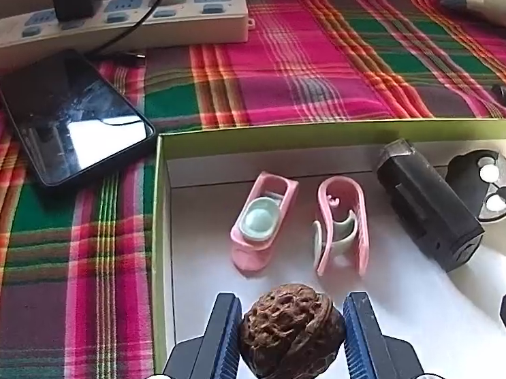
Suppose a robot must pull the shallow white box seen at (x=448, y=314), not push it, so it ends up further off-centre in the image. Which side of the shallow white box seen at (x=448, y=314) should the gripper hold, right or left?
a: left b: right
b
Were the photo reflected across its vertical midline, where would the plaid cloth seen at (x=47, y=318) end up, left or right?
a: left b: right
b
